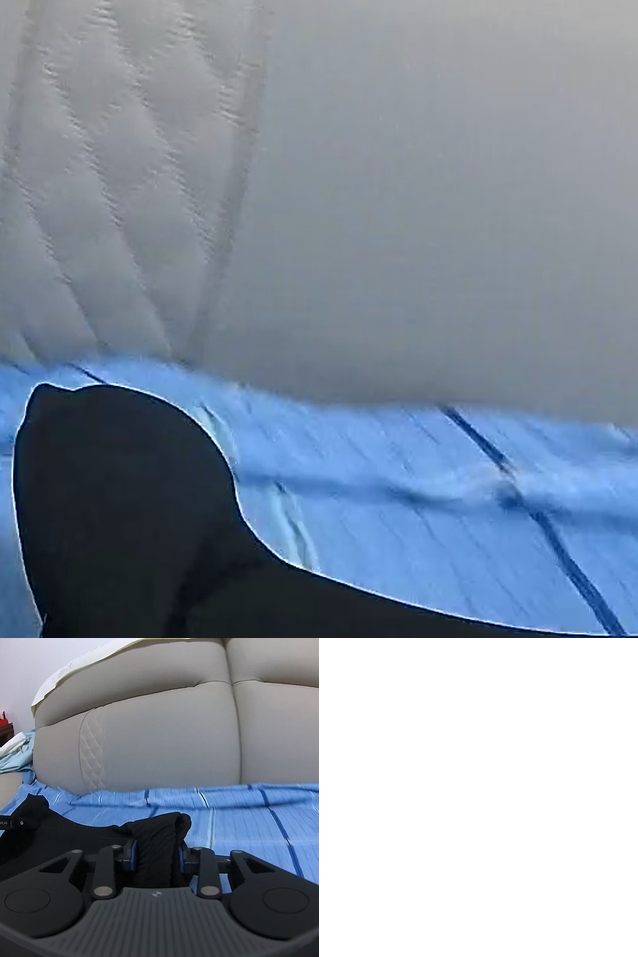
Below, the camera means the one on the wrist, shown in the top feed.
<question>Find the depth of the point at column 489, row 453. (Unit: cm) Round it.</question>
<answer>33 centimetres</answer>
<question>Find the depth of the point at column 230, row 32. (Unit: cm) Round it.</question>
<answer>31 centimetres</answer>
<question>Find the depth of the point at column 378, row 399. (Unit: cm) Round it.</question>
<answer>35 centimetres</answer>
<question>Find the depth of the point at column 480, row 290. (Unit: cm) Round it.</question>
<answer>35 centimetres</answer>
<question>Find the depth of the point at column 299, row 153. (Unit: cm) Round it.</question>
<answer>32 centimetres</answer>
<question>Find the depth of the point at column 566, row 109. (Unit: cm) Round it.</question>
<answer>36 centimetres</answer>
